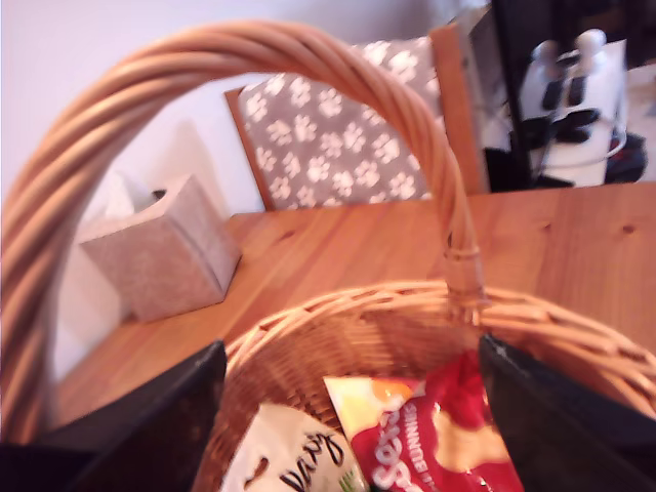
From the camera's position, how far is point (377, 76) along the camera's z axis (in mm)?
149

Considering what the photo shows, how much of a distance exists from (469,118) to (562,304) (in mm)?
221

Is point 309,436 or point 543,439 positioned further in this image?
point 309,436

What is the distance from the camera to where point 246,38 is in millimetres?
115

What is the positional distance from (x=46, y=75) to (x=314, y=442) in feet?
1.64

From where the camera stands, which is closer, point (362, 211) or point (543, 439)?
point (543, 439)

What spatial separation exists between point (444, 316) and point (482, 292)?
0.02m

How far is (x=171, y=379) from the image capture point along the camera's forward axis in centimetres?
10.5

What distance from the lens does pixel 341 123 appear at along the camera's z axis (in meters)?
0.54

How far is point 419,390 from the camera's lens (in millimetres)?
224

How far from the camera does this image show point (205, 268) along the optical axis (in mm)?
511

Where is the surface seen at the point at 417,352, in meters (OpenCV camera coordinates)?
(0.043, 0.052, 0.240)

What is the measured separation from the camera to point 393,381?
0.798ft

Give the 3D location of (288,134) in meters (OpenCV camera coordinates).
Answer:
(-0.060, -0.149, 0.592)

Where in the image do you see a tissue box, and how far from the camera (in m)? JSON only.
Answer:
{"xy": [160, 258], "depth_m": 0.500}

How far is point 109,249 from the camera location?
19.59 inches

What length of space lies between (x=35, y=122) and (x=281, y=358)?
0.43 m

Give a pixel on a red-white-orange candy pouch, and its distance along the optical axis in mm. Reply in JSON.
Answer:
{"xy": [437, 436], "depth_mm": 202}

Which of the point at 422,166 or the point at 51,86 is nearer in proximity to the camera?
the point at 422,166
